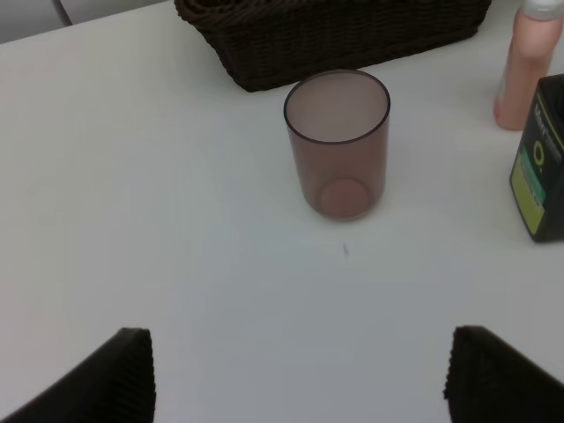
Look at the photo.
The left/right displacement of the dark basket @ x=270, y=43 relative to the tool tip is 0.6 in left.
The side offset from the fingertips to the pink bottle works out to 6.5 in right.
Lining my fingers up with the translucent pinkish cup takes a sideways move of 1.3 in right.
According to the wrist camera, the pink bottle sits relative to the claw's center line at 2.0 in up.
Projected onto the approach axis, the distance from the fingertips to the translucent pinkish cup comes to 10.6 in.
